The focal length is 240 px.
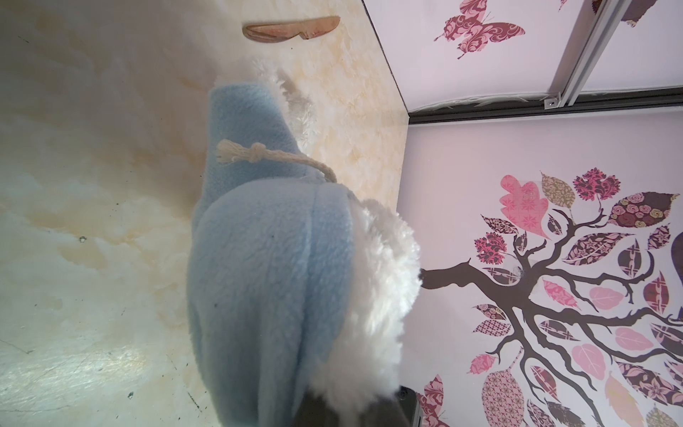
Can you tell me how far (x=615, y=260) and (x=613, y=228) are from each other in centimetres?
7.1

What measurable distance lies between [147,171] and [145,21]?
0.106 metres

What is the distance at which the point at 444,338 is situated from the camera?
27.01 inches

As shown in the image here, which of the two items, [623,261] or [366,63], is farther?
[623,261]

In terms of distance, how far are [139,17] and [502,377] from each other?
89.0 centimetres

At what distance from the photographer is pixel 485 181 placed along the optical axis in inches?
28.73

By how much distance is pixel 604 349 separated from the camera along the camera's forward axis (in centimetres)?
53.8

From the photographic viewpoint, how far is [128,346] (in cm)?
18.7

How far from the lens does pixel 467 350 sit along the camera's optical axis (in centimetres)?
65.5

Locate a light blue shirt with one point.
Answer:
[266,277]

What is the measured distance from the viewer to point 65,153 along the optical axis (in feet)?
0.497

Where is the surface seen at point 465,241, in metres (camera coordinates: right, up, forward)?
(0.362, -0.108, 0.716)

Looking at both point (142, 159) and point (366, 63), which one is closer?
point (142, 159)

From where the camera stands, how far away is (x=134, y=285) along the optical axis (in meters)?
0.188

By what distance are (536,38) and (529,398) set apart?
2.610 feet

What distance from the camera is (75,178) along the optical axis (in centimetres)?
15.6

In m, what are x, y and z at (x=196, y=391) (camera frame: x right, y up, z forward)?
(-0.148, -0.176, 0.238)

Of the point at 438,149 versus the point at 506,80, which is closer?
the point at 506,80
